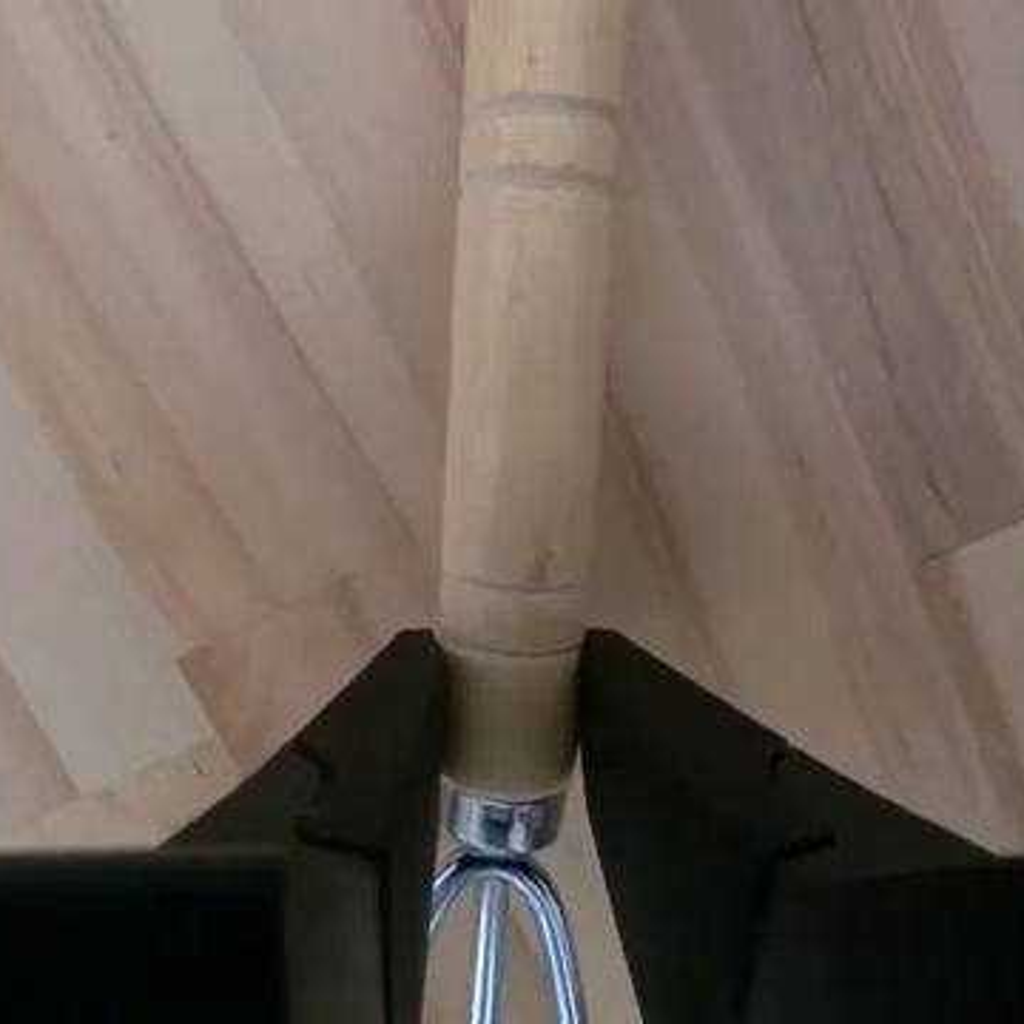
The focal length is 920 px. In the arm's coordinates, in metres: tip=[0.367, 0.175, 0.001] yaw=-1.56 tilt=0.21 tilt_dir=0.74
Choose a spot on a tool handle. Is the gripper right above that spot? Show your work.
Tool handle: pixel (527, 371)
Going straight down, the gripper lands at: (513, 680)
Error right in the image ~ 0.001 m
Error up in the image ~ 0.036 m
Image right, in the arm's axes = (cos(yaw), sin(yaw)) = (cos(-1.56), sin(-1.56)) = (0.011, -1.000)
Image up, in the arm's axes = (-sin(yaw), cos(yaw)) = (1.000, 0.011)
Move = error right * image right + error up * image up = 0.001 * (0.011, -1.000) + 0.036 * (1.000, 0.011) = (0.036, -0.001) m
Target = tip + move = (0.367, 0.175) + (0.036, -0.001) = (0.403, 0.174) m
Distance to move = sqrt(0.036**2 + (-0.001)**2) = 0.036 m
Lined up (within 0.02 m)? 0.036 >= 0.02, so no
